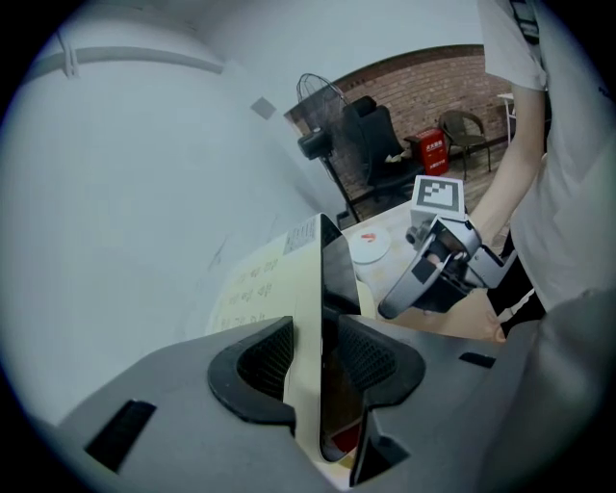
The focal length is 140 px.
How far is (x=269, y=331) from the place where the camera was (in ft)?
0.251

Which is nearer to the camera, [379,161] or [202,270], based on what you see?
[202,270]

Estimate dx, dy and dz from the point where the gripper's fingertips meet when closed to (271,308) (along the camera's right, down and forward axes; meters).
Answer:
(-0.042, 0.002, 0.006)

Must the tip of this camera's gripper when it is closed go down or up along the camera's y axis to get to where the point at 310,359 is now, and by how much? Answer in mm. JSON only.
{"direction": "down", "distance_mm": 26}

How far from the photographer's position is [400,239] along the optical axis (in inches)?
15.26

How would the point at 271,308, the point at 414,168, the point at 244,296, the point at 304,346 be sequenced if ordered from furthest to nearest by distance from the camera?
the point at 414,168
the point at 244,296
the point at 271,308
the point at 304,346

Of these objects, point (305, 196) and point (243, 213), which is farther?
point (305, 196)

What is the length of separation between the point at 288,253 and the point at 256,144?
0.991 meters

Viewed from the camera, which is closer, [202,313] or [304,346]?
[304,346]

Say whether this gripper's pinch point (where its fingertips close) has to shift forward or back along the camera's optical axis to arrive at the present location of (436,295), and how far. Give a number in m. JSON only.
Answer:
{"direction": "forward", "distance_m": 0.029}

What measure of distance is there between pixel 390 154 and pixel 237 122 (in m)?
1.282

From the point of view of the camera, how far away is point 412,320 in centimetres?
25.1

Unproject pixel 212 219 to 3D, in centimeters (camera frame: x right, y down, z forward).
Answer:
(-31.4, -8.2, 40.4)

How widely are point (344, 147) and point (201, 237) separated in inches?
62.01

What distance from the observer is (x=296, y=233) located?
0.481ft

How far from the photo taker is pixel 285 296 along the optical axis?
0.385ft

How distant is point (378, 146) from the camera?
1.101 meters

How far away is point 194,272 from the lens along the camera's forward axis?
0.309 meters

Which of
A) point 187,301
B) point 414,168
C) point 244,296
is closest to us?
point 244,296

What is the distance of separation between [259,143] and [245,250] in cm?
80.1

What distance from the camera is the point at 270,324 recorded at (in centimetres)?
8.5

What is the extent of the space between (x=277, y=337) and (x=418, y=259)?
6.14 inches

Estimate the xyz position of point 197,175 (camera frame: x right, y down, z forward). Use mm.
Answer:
(-385, -235, 390)

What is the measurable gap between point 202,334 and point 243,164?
0.715 meters

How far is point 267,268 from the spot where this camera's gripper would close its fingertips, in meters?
0.068

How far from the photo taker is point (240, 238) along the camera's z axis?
1.572 feet

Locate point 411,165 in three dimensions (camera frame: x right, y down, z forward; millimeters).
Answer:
(869, -692, 1015)
